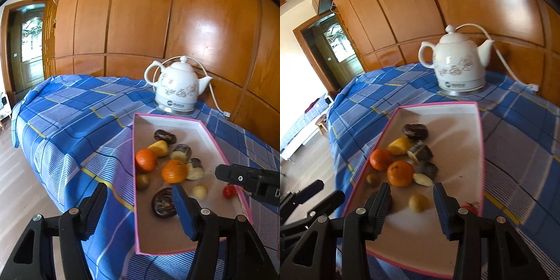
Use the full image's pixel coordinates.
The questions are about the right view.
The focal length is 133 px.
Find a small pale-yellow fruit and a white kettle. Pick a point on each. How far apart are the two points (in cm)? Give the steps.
Small pale-yellow fruit: at (419, 202), depth: about 16.0 cm
White kettle: at (459, 62), depth: about 25.2 cm
Difference across the image: about 29.7 cm
Depth difference = 25.2 - 16.0 = 9.2 cm
Total distance = sqrt(difference across the image^2 + depth difference^2) = sqrt(29.7^2 + 9.2^2) = 31.1 cm
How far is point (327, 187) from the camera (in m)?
1.045
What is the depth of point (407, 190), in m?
0.201
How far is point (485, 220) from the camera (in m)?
0.068
